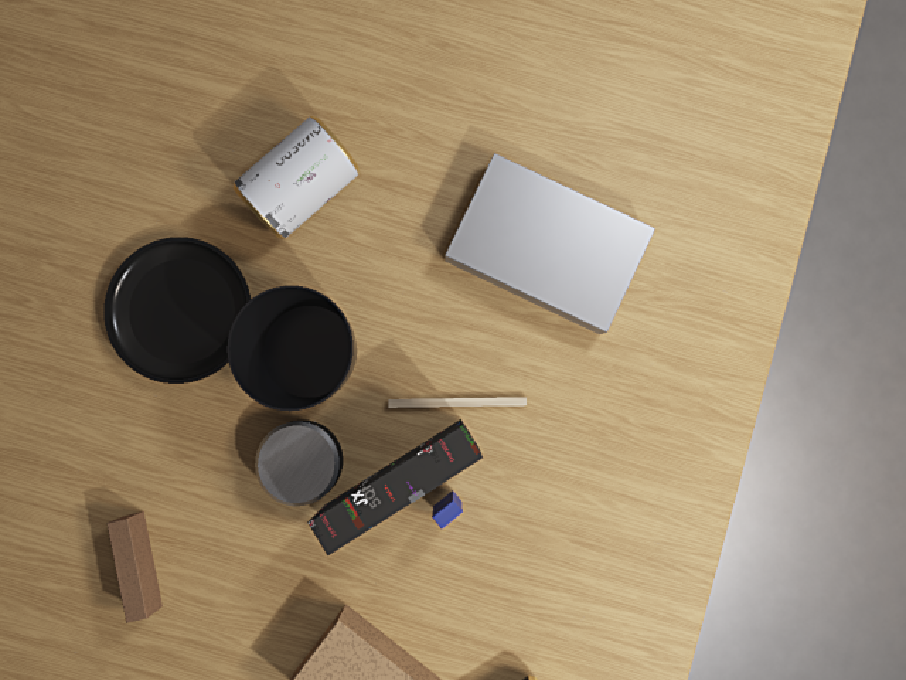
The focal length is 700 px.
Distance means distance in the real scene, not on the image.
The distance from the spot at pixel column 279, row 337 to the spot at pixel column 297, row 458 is 0.129 m.
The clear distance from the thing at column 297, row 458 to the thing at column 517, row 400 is 0.063 m.
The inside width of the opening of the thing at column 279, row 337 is 0.113 m.
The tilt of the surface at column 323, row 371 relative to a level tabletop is 0°.
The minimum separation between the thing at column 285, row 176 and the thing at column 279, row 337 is 0.062 m.
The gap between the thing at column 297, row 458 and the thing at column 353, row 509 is 0.009 m.
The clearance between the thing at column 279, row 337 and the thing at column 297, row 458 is 0.018 m.
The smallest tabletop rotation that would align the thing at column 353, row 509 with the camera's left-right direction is 32°.
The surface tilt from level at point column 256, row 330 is 84°.
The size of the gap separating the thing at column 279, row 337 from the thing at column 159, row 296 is 0.014 m.
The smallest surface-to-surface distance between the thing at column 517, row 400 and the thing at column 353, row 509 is 0.013 m.
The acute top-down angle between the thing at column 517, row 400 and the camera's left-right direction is 1°.
